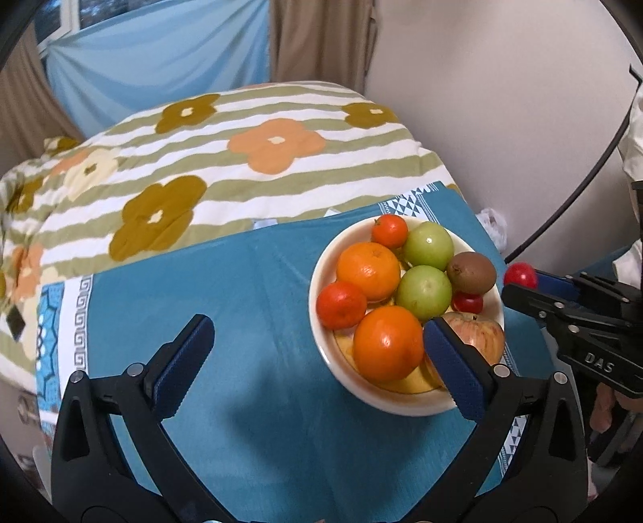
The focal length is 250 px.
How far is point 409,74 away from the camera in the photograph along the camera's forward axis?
0.858m

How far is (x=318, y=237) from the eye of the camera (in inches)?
10.64

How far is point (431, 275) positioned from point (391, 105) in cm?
114.5

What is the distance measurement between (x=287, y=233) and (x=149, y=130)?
88.3cm

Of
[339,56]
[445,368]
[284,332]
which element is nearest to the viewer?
[445,368]

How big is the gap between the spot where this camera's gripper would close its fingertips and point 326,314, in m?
0.050

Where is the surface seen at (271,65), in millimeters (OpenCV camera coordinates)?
(-252, -931, 1002)

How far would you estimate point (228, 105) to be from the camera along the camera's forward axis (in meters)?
0.783

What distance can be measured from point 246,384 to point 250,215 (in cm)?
38.6

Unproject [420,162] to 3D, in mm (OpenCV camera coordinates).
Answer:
(289, -245, 648)

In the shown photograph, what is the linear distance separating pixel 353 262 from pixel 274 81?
126.6 centimetres

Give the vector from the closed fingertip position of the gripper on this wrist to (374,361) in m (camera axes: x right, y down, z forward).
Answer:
(0.039, 0.047, 0.031)

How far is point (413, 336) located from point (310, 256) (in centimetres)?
13.3

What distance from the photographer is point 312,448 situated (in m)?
0.151

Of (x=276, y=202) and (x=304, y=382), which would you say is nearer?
(x=304, y=382)

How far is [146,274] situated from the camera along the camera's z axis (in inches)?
8.89

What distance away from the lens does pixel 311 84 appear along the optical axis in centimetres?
94.6

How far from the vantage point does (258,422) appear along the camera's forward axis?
6.35 inches

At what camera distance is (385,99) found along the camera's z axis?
105.8 cm

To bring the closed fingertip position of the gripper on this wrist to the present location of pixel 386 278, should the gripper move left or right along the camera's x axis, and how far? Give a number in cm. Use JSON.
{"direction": "right", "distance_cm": 5.5}

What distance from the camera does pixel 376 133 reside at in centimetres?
73.1

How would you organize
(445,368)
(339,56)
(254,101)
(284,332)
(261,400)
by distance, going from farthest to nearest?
1. (339,56)
2. (254,101)
3. (284,332)
4. (261,400)
5. (445,368)

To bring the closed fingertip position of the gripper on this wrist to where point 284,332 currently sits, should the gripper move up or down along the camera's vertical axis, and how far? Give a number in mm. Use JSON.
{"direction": "down", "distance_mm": 40}

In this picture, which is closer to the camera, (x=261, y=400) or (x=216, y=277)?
(x=261, y=400)

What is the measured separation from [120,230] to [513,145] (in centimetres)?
114.9

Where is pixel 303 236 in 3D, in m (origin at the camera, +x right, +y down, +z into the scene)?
(-0.019, -0.012, 0.269)
